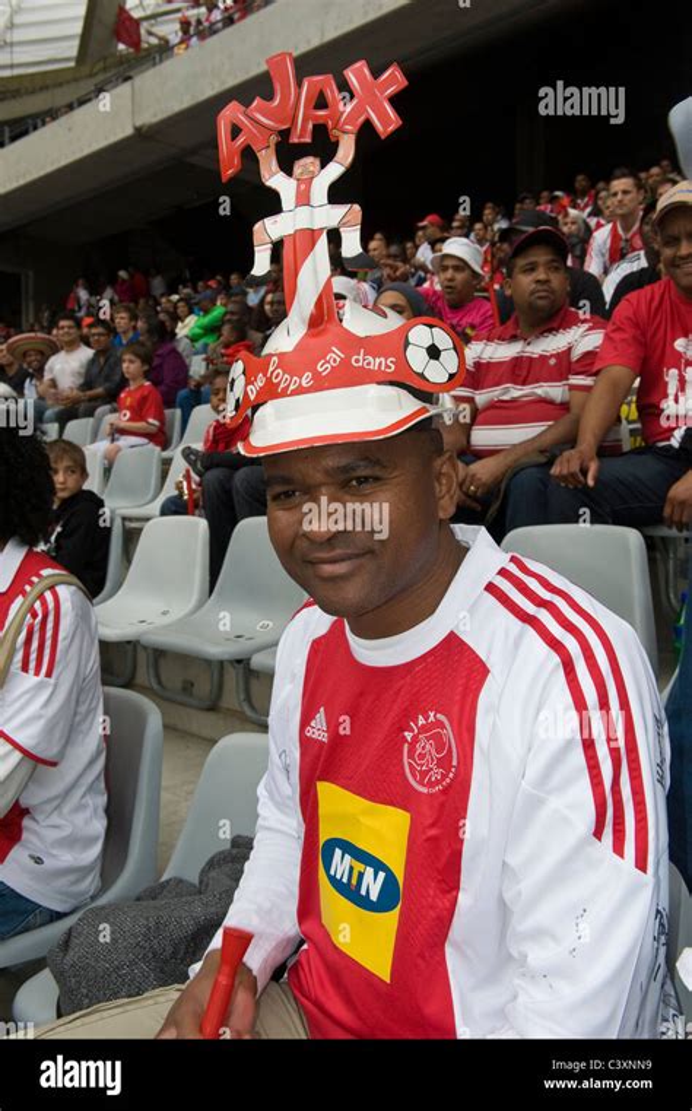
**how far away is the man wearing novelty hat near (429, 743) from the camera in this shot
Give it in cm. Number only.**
117.6

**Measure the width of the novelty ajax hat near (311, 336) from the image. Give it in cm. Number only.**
19.5

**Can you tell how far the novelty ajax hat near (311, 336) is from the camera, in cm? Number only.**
124.3

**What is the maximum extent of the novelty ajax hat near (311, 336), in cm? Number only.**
37.7

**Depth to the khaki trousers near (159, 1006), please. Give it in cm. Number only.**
136.3

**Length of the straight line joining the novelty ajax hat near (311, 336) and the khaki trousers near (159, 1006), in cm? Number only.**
71.4

